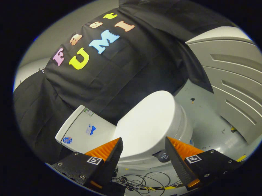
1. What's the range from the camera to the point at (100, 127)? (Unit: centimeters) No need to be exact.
About 54 centimeters.
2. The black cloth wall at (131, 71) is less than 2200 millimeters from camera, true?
Yes.
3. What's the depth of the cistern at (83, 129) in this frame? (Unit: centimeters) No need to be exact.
About 45 centimeters.
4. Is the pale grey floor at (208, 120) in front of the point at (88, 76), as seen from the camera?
Yes.
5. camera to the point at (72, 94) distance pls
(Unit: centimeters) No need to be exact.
About 111 centimeters.
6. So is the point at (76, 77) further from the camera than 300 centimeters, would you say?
No.
